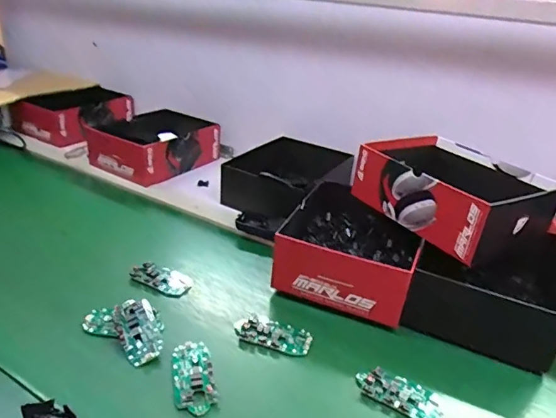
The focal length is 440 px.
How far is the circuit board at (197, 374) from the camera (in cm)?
50.5
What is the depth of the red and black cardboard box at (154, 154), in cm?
102.2
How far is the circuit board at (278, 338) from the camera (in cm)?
56.9
